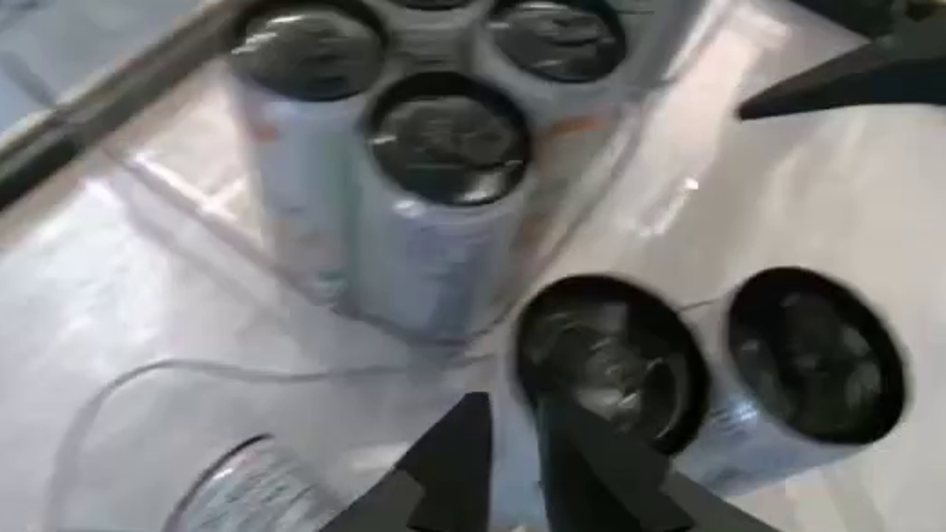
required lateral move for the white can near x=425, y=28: left
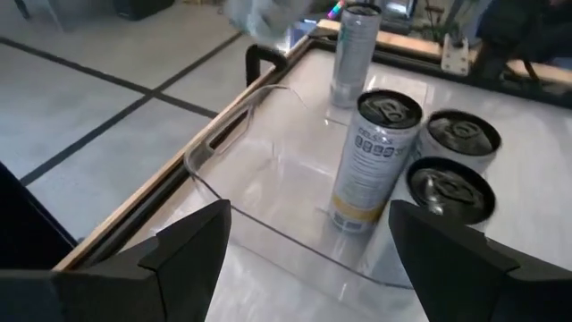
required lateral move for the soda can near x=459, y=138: right
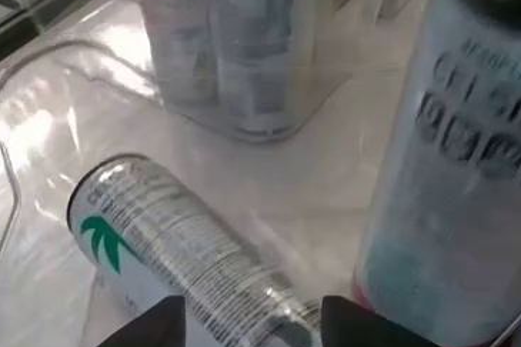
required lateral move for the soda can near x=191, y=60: left
